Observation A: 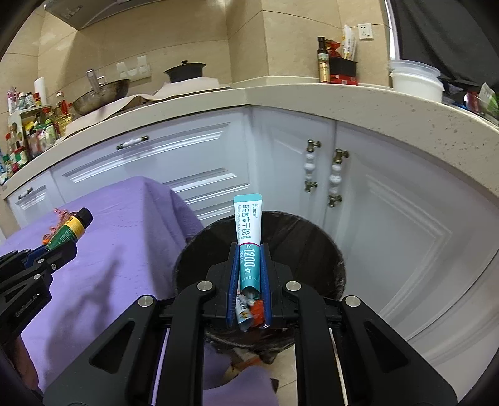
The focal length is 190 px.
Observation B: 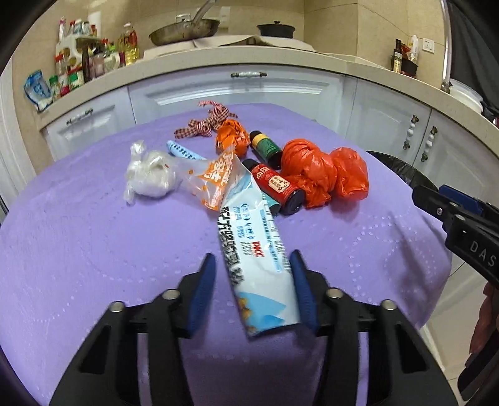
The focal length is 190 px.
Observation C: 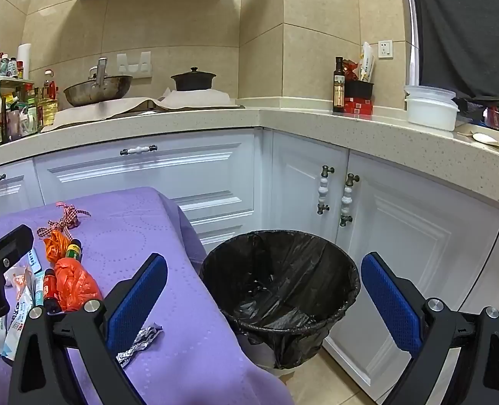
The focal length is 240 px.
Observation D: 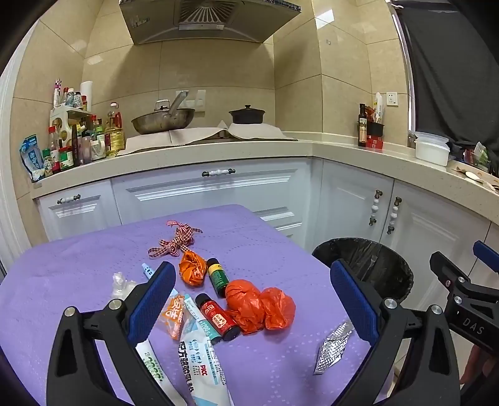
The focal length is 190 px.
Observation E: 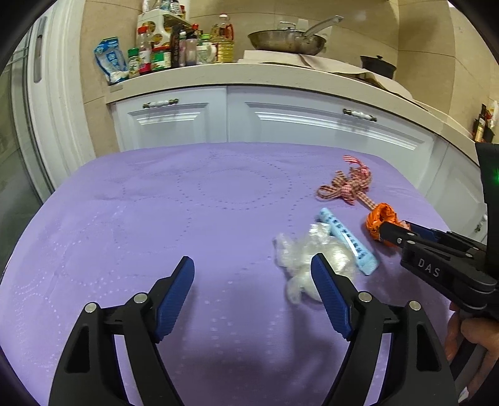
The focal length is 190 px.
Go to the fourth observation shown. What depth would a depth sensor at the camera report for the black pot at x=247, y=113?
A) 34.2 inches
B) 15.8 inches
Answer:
A)
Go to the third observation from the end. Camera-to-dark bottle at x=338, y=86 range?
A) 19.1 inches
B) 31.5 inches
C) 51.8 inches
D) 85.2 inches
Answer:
B)
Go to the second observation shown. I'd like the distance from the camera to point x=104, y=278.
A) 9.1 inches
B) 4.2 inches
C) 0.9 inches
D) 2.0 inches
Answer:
B)
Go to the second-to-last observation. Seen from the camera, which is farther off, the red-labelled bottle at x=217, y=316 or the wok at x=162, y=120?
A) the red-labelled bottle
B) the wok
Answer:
B)
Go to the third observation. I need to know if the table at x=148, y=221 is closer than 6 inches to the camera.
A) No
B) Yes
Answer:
A)
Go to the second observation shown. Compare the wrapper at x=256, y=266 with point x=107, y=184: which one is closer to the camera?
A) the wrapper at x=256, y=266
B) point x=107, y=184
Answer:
A)
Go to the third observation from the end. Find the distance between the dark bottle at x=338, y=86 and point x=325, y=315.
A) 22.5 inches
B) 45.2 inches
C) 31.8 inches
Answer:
C)
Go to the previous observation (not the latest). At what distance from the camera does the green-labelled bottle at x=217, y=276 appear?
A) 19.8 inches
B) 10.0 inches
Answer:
B)
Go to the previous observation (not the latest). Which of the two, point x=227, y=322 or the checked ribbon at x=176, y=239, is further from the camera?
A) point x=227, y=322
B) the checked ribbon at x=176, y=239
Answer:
B)
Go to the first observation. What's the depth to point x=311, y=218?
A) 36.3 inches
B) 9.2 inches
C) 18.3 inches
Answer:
C)
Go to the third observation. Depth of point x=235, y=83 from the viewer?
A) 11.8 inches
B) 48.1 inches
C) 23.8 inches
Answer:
B)
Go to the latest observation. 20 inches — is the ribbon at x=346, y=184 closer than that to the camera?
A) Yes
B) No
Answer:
A)
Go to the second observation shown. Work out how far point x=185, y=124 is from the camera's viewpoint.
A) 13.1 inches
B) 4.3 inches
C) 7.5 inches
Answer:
A)
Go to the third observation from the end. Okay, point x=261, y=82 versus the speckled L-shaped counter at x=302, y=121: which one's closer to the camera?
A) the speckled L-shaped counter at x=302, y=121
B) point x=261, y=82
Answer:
A)
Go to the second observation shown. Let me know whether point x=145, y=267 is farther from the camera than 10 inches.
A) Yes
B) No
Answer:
B)
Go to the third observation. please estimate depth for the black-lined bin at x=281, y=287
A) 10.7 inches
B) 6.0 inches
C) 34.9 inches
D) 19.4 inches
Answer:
D)
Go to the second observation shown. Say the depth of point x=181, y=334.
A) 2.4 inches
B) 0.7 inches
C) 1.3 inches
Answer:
A)
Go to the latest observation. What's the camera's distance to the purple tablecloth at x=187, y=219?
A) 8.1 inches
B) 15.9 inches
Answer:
A)
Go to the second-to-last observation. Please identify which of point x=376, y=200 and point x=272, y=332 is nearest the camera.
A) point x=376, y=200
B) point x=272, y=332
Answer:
B)
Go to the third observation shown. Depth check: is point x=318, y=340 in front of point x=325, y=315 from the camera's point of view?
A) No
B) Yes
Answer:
B)
